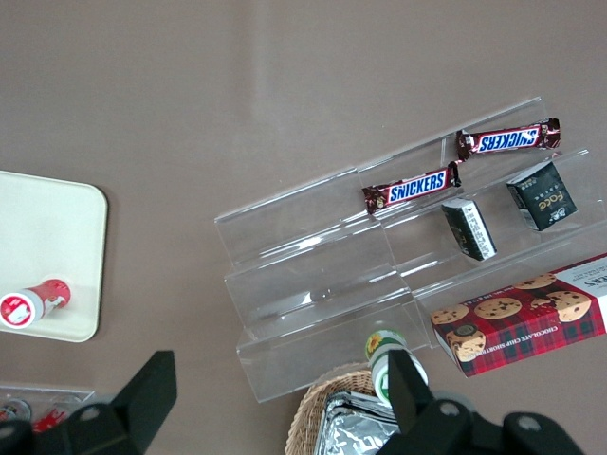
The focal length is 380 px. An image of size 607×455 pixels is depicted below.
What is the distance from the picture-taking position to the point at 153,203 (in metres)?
0.583

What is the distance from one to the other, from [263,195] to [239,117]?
0.406 ft

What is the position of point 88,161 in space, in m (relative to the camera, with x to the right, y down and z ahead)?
(-0.337, -0.096, 0.578)

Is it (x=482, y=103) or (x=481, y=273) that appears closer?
(x=481, y=273)

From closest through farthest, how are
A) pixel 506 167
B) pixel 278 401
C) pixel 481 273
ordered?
1. pixel 481 273
2. pixel 506 167
3. pixel 278 401

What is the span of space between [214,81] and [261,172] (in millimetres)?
150

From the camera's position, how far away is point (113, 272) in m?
0.596

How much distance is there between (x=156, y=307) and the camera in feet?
1.980

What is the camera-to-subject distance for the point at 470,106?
1.855ft

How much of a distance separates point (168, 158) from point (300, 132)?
20.5 cm

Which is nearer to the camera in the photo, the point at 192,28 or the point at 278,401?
the point at 192,28

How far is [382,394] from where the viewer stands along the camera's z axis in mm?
337

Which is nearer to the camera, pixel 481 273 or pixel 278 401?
pixel 481 273

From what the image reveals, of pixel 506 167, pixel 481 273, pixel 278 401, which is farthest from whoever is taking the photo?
pixel 278 401

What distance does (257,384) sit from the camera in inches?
19.60

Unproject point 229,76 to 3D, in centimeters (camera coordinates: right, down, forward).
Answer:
(-11.8, -22.1, 56.2)

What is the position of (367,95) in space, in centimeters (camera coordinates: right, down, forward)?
(8.7, -19.4, 56.3)

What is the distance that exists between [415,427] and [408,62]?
1.839 feet

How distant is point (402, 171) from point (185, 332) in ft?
1.404

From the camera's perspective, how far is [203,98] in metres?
0.565

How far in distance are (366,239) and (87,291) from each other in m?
0.445

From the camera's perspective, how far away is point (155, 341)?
0.609 m

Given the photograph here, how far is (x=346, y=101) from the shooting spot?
1.853ft
